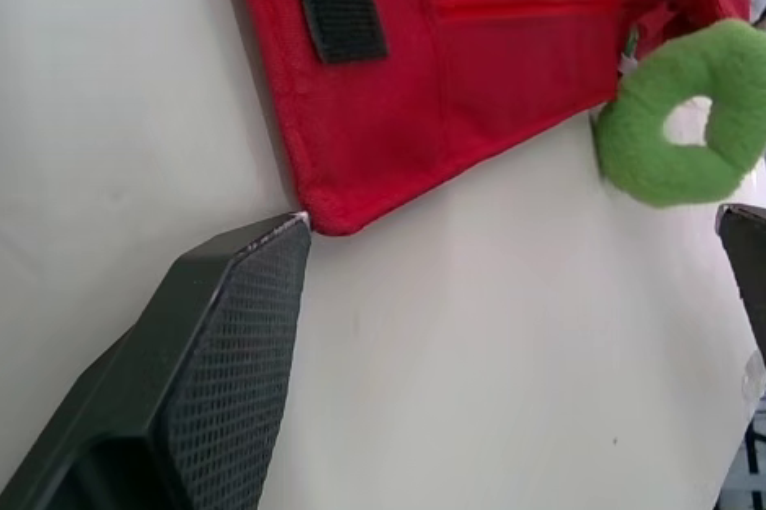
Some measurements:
(1) Which vertical line of a 3x3 composition grid lies closer to the green fluffy charm at pixel (727, 62): left or right?
Solution: right
(2) If the frame stays fixed, which way must the picture move to put the green fluffy charm at pixel (727, 62) in the centre, left or right?
Solution: left
